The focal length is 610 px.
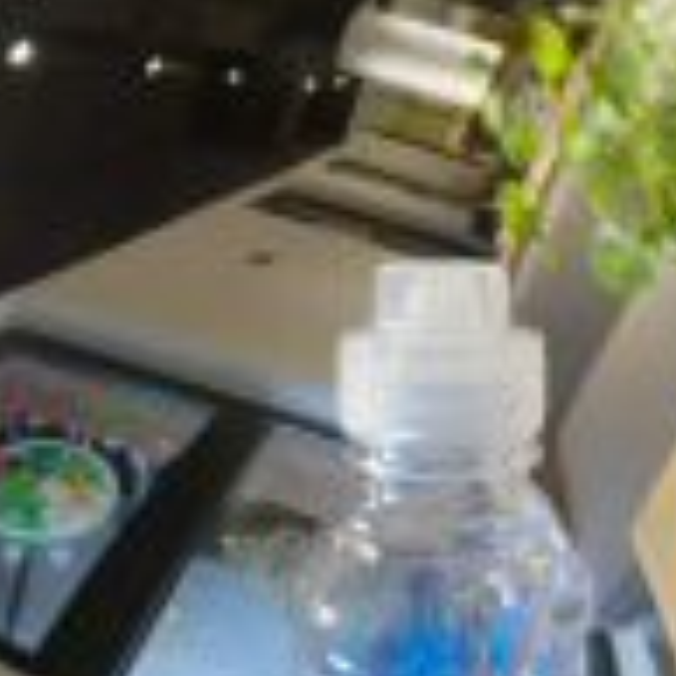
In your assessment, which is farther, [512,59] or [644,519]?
[512,59]

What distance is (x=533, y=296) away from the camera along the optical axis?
1.44m

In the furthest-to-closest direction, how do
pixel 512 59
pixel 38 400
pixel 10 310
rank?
pixel 512 59, pixel 10 310, pixel 38 400

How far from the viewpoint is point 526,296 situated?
1.44 m

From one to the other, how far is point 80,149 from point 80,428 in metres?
1.64

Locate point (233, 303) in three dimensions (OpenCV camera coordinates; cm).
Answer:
(-40.1, -14.5, 232.1)

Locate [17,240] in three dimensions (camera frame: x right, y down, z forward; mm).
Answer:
(-1403, -506, 2366)

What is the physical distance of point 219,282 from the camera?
8.199 ft

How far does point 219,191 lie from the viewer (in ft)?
13.05

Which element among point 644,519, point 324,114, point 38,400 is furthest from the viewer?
point 324,114

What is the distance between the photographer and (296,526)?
1.43 metres

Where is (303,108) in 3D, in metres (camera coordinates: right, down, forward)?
(-0.395, -2.196, 5.465)

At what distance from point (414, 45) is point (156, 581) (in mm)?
4820

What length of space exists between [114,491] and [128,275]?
121.8cm

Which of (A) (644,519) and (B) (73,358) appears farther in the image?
(B) (73,358)

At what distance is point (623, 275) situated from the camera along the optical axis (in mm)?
377

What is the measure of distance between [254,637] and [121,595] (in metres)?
0.28

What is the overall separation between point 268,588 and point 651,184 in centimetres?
110.9

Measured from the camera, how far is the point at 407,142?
604.9cm

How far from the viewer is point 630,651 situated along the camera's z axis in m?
1.11

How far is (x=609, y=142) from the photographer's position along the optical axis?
37.4cm

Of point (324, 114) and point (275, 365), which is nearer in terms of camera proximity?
point (275, 365)

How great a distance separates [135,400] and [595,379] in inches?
50.14
